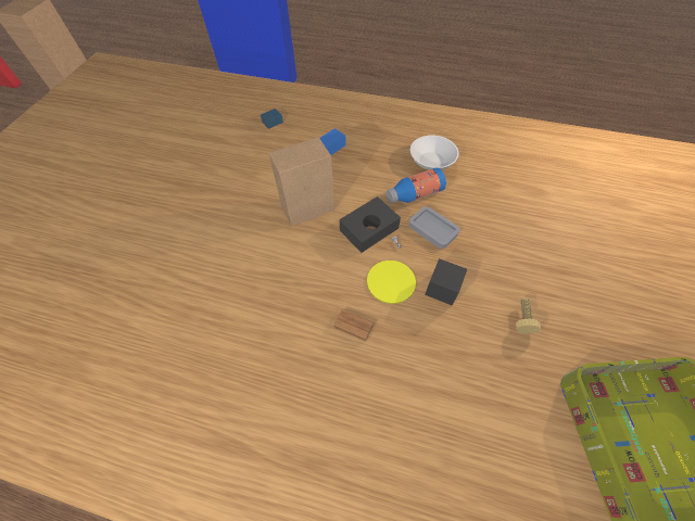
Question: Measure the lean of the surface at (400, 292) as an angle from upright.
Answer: 90 degrees

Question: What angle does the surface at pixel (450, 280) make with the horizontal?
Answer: 0 degrees

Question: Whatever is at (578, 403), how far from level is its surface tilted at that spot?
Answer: 90 degrees

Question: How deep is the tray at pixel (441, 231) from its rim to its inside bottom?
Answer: 0.8 centimeters

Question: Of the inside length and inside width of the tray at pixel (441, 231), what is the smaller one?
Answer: 4.6 centimeters

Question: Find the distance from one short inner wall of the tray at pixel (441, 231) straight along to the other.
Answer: 7.9 centimeters

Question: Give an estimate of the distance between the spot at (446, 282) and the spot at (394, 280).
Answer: 10.4 centimeters

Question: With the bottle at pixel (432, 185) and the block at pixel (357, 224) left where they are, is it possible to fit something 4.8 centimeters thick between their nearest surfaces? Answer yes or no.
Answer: no

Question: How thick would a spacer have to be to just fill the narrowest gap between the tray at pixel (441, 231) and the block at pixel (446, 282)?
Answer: 6.2 centimeters

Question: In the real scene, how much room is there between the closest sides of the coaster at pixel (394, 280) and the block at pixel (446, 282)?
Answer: 2.1 centimeters

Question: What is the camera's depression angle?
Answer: 57 degrees

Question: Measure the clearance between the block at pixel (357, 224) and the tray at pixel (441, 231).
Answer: 2.3 centimeters

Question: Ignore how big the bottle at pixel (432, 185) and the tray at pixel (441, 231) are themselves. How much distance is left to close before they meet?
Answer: 2.3 centimeters

